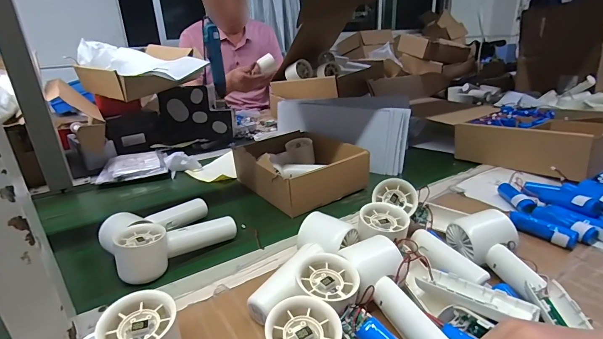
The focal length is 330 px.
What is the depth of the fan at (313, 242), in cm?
35.6
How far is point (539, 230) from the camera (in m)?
0.42
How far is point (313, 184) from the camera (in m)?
0.61
